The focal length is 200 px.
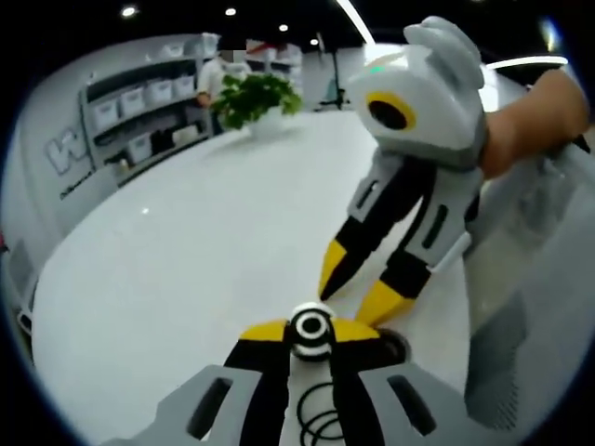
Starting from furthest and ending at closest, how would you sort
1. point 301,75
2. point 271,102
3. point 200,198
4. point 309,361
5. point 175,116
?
point 301,75 > point 175,116 > point 271,102 > point 200,198 > point 309,361

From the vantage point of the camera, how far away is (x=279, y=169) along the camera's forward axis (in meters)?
0.416

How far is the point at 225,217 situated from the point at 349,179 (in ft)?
0.714

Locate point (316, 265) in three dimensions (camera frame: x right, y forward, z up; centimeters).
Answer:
(1.3, 19.2, -3.6)

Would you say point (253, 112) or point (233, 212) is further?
point (253, 112)

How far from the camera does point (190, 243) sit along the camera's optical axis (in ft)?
0.784

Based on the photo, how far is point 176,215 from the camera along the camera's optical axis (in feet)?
1.027

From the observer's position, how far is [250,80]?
1.843 feet

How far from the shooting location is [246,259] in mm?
208

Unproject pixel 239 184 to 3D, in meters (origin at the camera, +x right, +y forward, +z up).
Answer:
(-0.129, 0.376, 0.089)

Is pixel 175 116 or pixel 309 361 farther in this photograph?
pixel 175 116

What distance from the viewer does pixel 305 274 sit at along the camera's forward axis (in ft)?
0.603

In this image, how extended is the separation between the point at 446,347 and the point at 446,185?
0.122 m

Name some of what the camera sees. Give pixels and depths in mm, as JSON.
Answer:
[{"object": "wheel", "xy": [311, 325], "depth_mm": 123}]

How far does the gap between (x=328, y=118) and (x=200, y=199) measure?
1.073 metres

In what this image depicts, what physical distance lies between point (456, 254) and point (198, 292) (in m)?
0.216

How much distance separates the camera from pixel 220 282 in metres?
0.185

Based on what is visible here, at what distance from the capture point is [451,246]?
0.273 feet
